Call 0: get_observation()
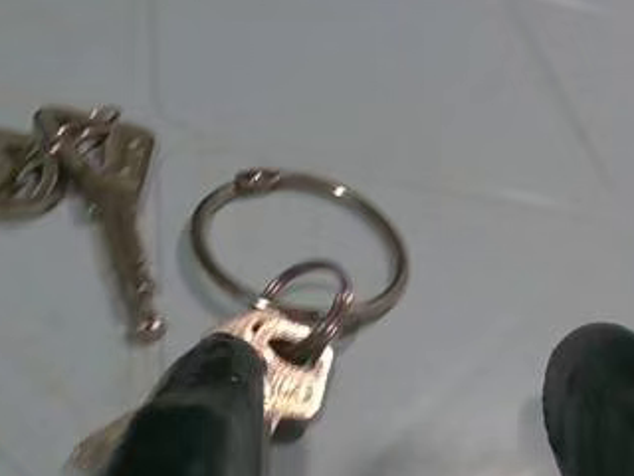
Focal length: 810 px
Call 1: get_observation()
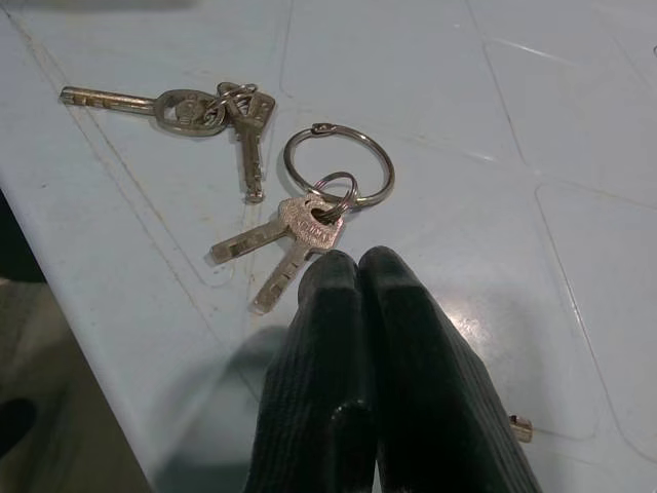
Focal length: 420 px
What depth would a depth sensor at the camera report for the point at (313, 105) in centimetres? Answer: 16.5 centimetres
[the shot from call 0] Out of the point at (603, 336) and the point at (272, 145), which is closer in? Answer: the point at (603, 336)
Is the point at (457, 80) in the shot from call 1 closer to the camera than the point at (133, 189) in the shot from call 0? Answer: nope
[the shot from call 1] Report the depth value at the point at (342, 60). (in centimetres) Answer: 18.8 centimetres
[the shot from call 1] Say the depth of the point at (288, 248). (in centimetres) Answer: 12.6 centimetres
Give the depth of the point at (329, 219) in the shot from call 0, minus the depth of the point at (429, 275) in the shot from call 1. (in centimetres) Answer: 2.2 centimetres
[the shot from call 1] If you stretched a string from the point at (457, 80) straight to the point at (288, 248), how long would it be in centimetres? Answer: 13.3 centimetres
